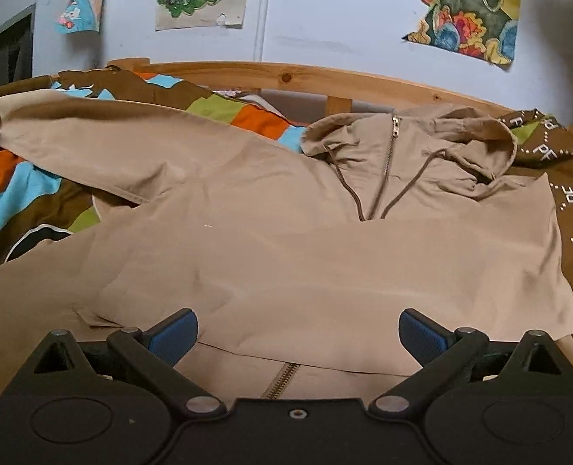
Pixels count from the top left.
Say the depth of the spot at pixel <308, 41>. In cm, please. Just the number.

58.5

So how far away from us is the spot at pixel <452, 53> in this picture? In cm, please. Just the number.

50.3

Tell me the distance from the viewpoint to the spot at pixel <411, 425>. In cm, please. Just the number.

4.8

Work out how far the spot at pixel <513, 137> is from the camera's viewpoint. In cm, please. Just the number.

34.5

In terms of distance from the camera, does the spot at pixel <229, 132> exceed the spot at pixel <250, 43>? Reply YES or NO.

NO

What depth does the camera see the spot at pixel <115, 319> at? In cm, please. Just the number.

22.5

